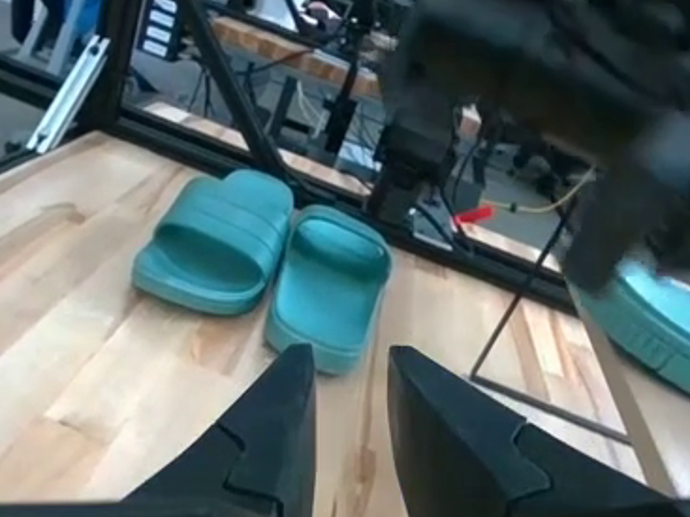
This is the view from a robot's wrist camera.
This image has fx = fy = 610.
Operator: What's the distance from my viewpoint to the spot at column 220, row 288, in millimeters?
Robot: Its depth is about 470 millimeters.
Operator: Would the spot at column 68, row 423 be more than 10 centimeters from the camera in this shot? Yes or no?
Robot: yes
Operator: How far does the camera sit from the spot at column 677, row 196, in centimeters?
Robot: Looks like 17.8 centimeters.
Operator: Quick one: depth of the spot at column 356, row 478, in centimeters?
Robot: I'd say 38.1 centimeters.
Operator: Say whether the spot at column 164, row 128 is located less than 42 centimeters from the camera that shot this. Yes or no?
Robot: no
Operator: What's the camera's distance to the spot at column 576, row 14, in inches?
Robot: Looks like 9.7 inches.
